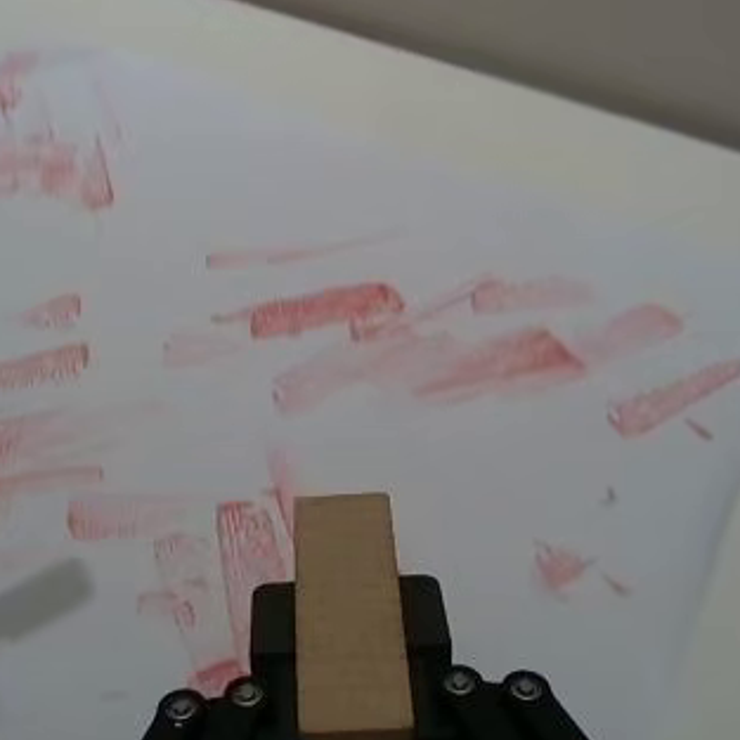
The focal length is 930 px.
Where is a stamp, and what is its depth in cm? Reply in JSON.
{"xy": [346, 608], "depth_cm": 15.8}
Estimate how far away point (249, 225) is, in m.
0.272
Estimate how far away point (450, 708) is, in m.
0.145
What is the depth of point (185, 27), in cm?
33.0
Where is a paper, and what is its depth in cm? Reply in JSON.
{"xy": [514, 466], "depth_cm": 21.9}
